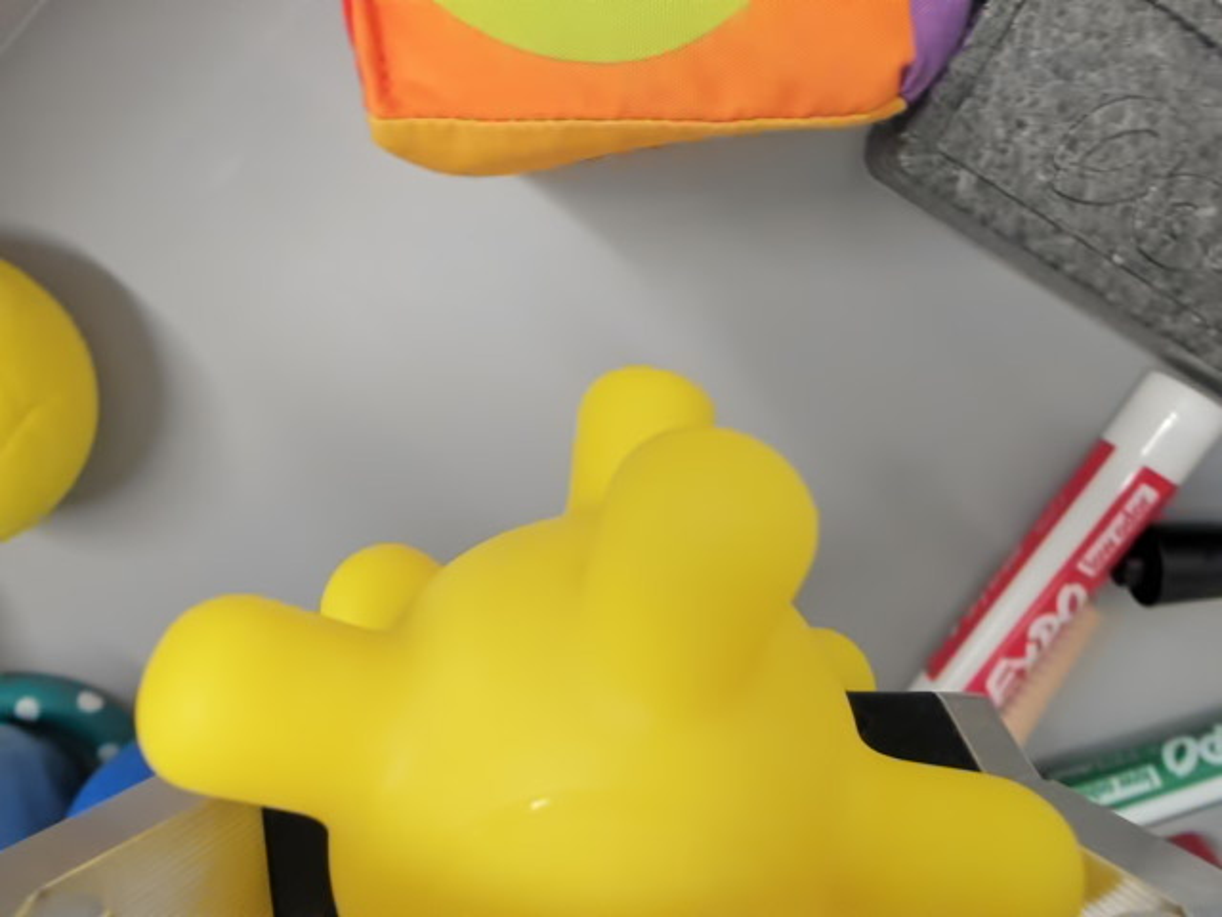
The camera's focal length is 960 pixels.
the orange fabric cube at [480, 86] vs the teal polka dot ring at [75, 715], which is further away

the teal polka dot ring

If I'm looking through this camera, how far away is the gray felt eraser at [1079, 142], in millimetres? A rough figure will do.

about 173 mm

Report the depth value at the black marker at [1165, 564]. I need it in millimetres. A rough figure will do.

about 206 mm

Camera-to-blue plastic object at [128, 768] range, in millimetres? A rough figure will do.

about 195 mm

